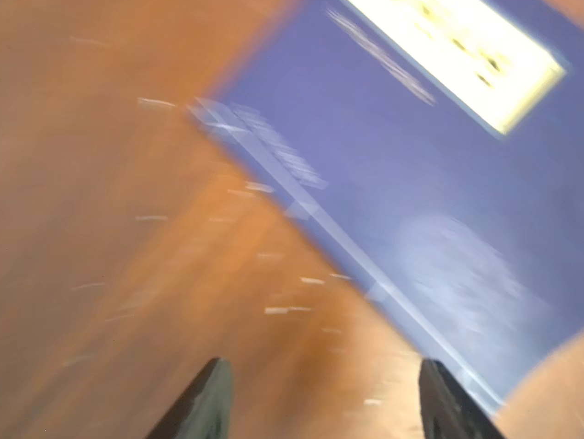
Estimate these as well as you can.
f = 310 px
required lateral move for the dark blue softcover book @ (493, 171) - Right.
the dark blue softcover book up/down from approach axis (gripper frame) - 1 in up.
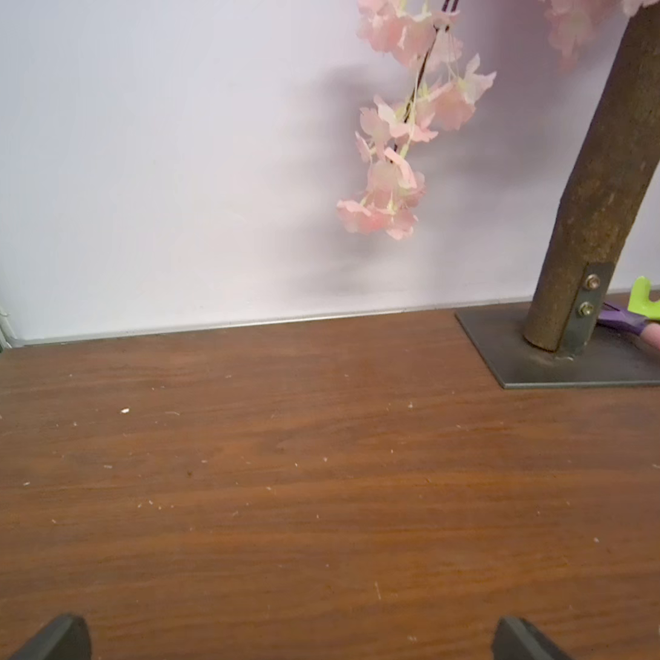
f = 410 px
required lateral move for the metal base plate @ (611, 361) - Right.
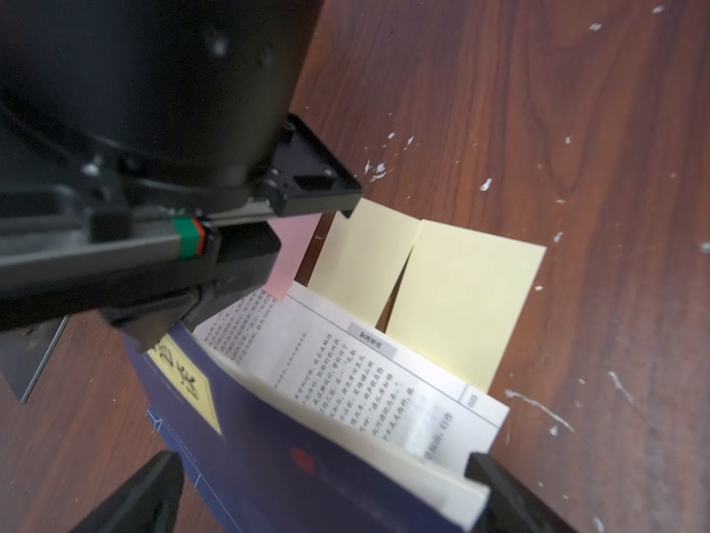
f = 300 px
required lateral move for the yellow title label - Left.
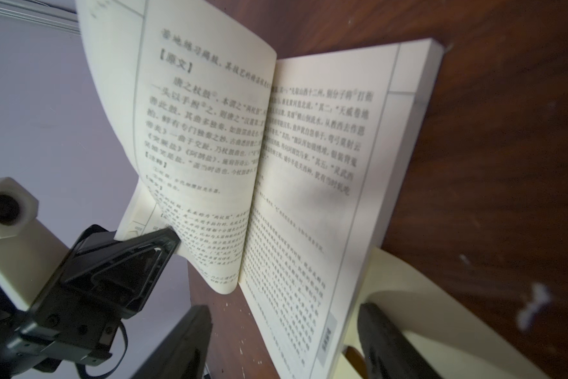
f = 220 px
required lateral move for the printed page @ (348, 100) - Right.
